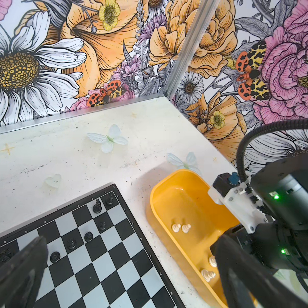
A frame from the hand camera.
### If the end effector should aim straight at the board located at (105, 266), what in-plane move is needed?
Lining up the fingers on the board located at (105, 266) means moving them 45 millimetres to the left and 226 millimetres down.

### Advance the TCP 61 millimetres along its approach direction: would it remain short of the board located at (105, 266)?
yes

